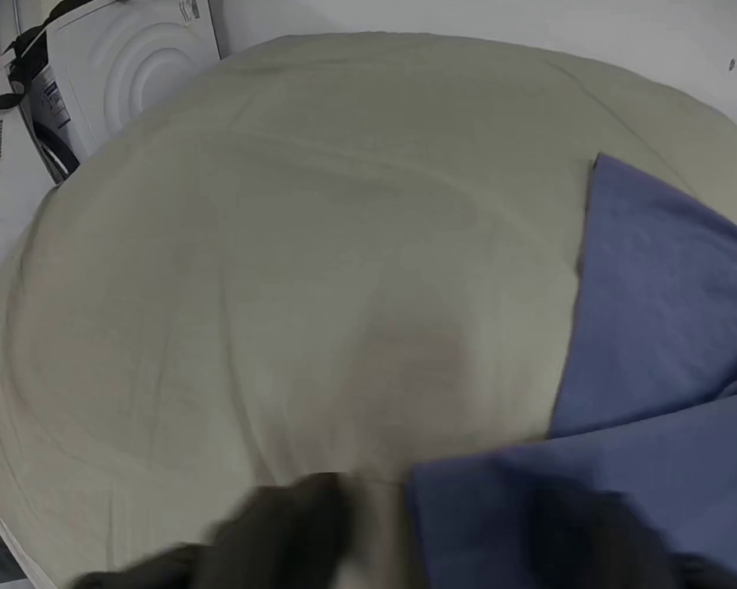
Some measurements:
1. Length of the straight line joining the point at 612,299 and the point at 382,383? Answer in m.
0.12 metres
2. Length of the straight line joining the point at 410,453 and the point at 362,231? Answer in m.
0.11 metres
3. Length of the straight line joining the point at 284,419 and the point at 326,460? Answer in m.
0.02 metres
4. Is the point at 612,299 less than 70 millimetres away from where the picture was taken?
no
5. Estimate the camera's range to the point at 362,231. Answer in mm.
176 millimetres
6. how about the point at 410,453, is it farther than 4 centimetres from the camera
yes
